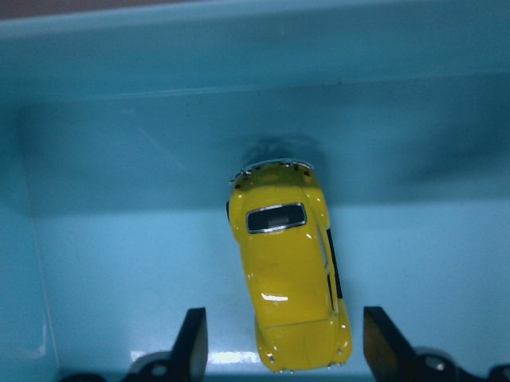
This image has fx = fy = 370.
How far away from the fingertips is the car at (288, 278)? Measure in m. 0.020
